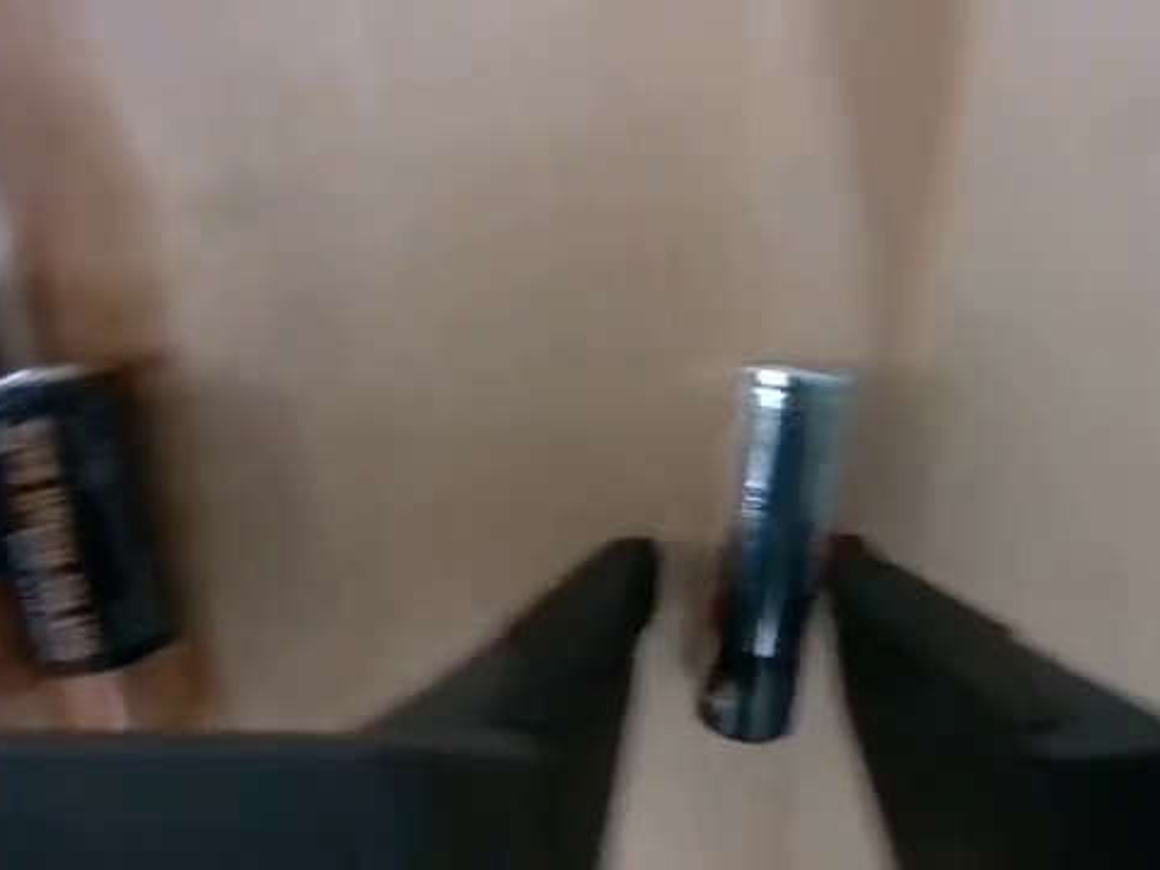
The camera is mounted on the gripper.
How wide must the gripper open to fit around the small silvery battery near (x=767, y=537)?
It's about 1.2 centimetres across.
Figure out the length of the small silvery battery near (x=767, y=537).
4.5 centimetres.
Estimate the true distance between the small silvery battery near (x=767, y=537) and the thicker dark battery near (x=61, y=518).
I'd say 7.6 centimetres.
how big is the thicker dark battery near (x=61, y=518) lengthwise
3.4 centimetres, roughly.
